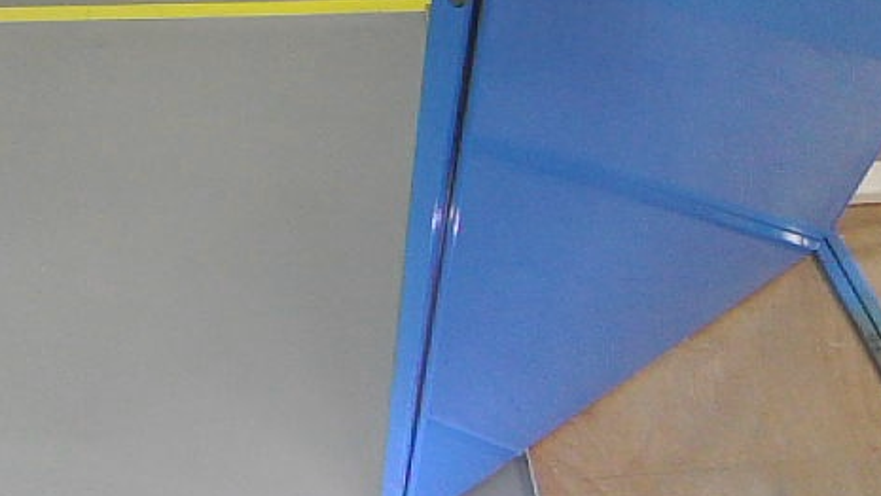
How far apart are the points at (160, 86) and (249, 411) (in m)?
0.819
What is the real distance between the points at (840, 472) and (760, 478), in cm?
11.7
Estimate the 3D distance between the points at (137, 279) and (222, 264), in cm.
15.2
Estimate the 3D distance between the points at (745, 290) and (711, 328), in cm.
8.9
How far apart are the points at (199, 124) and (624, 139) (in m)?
1.160
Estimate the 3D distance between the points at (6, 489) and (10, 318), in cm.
32.2
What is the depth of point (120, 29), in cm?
207.4
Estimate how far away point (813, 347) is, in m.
1.521
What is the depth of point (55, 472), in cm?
141.9
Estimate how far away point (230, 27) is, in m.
2.124
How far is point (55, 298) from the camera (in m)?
1.613
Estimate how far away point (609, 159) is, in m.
0.919
